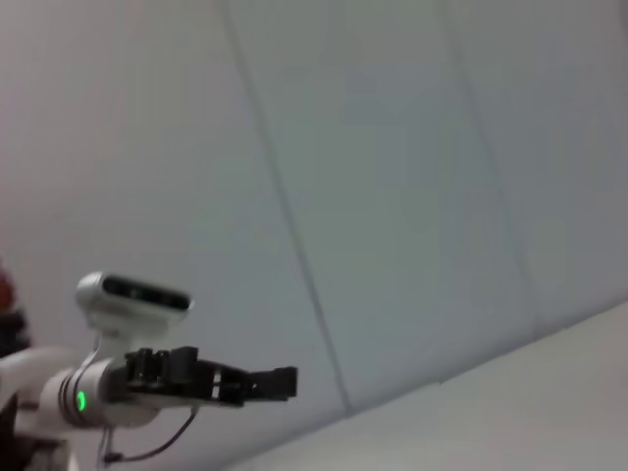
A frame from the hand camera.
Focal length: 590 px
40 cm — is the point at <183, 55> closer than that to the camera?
No
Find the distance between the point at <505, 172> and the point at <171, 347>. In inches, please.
25.0
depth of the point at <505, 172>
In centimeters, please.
104.7
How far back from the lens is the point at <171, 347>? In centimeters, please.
86.0
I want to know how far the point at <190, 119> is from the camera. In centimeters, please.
86.9
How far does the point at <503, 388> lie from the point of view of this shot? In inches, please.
33.7
